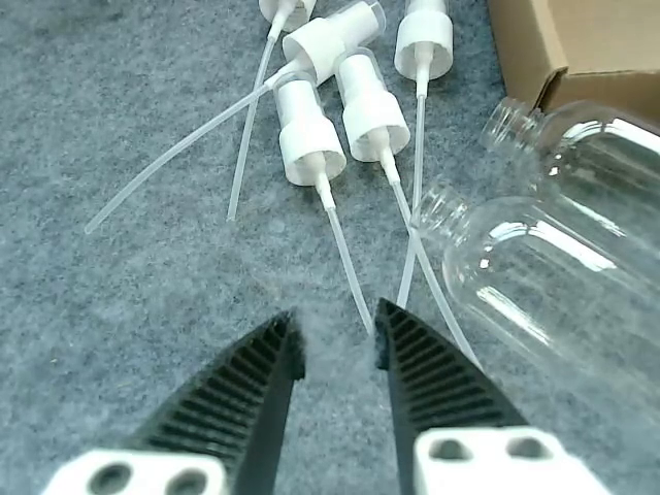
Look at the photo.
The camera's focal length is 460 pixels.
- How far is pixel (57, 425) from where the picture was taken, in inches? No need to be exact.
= 6
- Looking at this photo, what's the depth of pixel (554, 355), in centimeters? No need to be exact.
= 15
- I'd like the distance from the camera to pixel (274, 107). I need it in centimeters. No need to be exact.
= 19
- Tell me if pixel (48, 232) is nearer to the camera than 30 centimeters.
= yes
